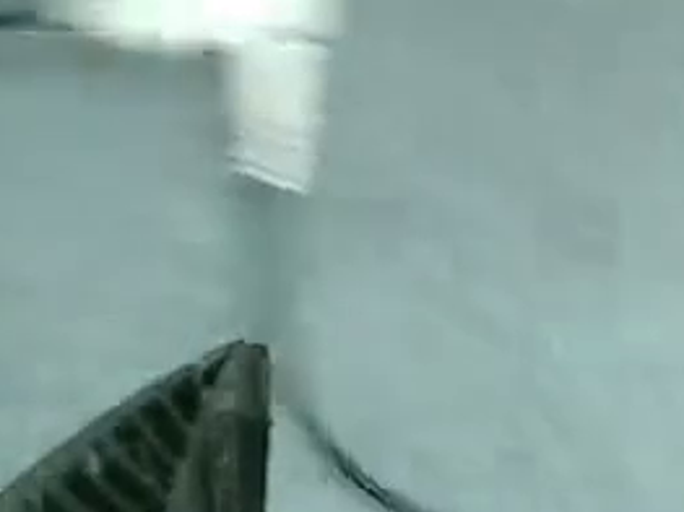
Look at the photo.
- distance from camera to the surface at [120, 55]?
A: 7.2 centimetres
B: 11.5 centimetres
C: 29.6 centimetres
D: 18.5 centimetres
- C
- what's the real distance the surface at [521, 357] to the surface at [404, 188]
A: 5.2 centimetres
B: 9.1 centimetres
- A
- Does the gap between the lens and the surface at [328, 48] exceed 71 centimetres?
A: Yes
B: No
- B
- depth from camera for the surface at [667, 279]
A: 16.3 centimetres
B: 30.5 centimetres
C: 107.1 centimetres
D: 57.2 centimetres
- B
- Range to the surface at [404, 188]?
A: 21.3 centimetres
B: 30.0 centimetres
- B
